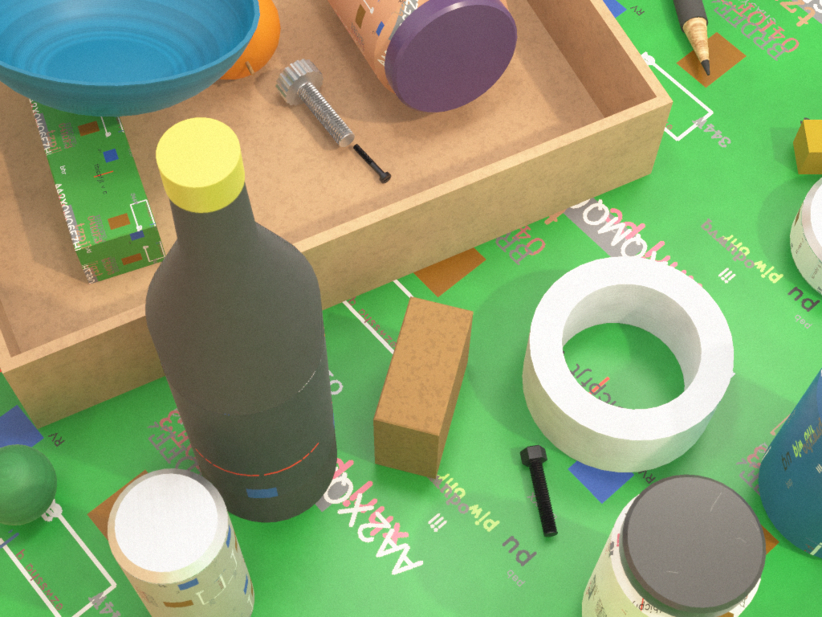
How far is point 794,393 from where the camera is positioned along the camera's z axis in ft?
2.506

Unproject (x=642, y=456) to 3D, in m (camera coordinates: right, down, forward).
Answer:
(0.125, 0.080, 0.720)

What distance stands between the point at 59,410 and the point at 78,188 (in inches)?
5.11

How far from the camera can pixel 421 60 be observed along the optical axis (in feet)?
2.535

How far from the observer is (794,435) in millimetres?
666

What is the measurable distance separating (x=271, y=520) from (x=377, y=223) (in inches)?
6.74

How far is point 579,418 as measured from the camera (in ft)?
2.307

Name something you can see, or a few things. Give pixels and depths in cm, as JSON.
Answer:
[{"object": "bolt", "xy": [373, 165], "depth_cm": 82.3}]

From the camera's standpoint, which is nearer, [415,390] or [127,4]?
[415,390]

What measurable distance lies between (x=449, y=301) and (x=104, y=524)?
23.4 cm

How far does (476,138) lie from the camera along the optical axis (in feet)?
2.754

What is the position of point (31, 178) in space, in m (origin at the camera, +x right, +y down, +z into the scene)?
(-0.234, -0.080, 0.822)

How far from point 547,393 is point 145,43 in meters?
0.324

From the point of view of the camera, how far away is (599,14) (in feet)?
2.611

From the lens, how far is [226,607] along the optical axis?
0.644m

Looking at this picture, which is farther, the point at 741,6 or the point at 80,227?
the point at 741,6

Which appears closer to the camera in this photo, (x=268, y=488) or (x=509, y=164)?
(x=268, y=488)

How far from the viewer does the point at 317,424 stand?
649mm
